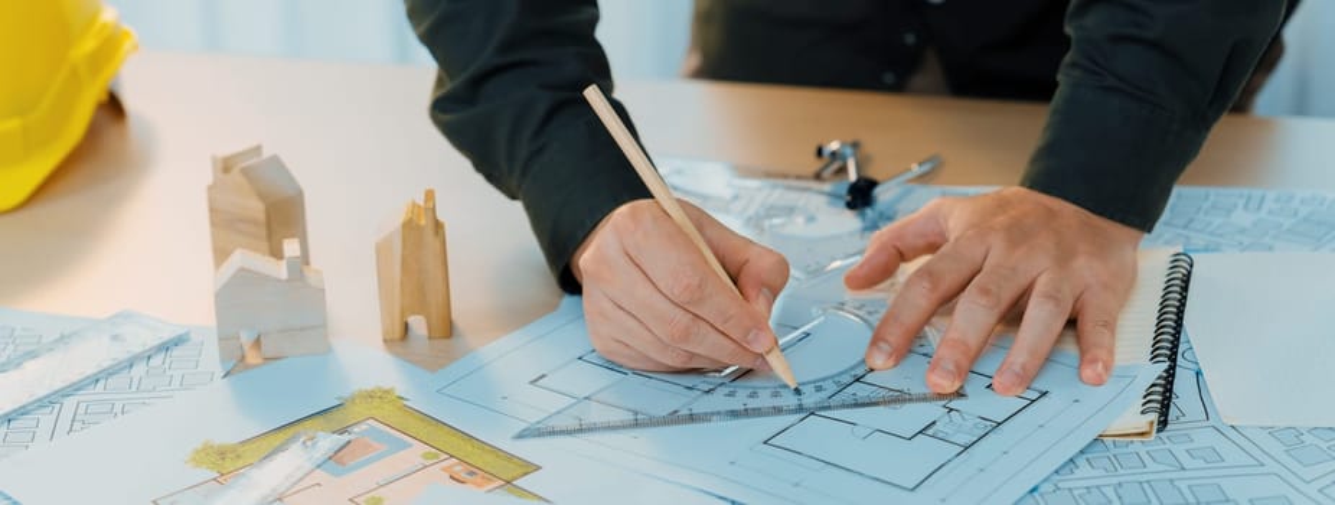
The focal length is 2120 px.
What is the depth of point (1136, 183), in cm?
114.9
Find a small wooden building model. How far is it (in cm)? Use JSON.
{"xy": [414, 273], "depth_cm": 106.1}
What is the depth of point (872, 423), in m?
0.966
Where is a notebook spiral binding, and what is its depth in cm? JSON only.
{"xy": [1168, 338], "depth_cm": 104.6}
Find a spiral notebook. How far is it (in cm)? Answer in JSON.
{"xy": [1149, 338], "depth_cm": 104.8}
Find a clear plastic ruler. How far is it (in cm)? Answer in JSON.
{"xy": [727, 416], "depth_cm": 97.7}
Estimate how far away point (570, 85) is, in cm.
114.9
